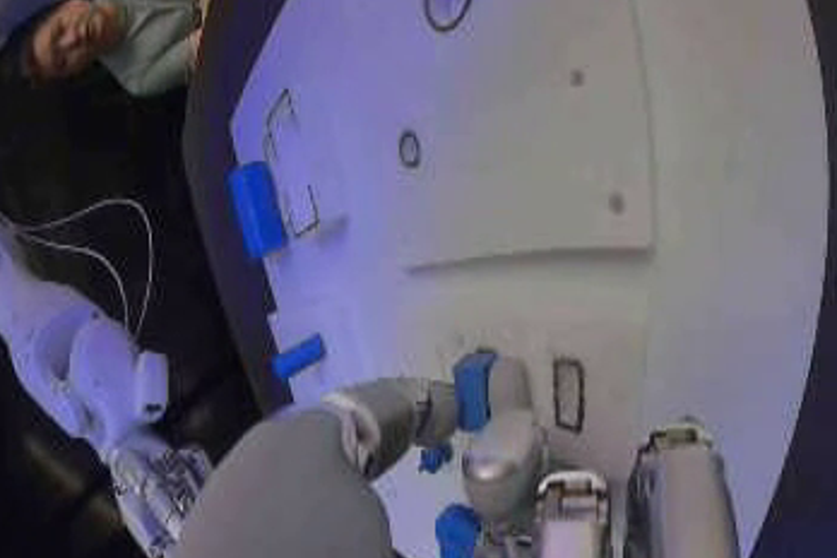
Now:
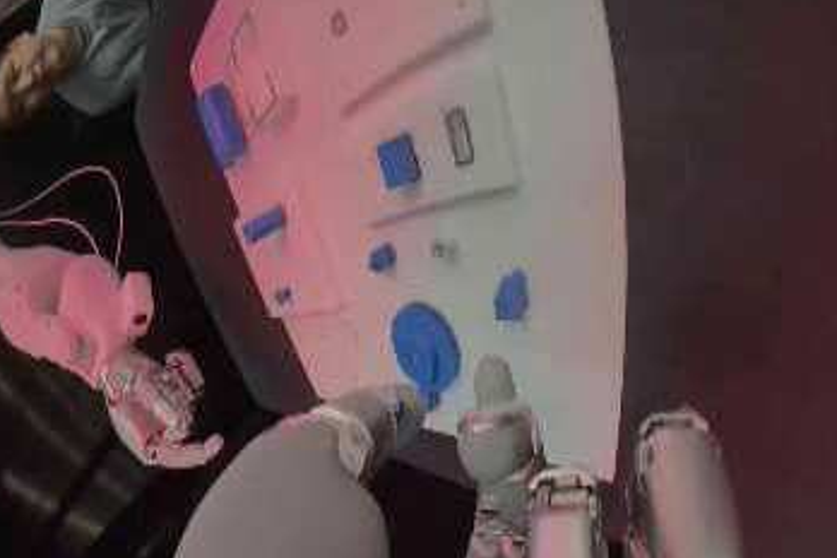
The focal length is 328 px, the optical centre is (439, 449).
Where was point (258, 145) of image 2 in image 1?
[299, 255]
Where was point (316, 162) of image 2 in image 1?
[367, 312]
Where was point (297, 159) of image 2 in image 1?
[343, 296]
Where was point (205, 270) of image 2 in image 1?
[240, 335]
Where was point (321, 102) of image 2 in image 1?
[378, 243]
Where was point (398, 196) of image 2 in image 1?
hidden
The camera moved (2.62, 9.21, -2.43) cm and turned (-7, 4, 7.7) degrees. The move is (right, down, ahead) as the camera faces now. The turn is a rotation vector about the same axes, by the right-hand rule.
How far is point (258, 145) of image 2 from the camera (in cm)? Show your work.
Same point in image 1: (299, 255)
Lens distortion: too large to triangulate
Estimated depth ≈ 22.0 cm
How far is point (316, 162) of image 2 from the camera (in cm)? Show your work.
Same point in image 1: (367, 312)
Lens distortion: too large to triangulate
Estimated depth ≈ 20.2 cm
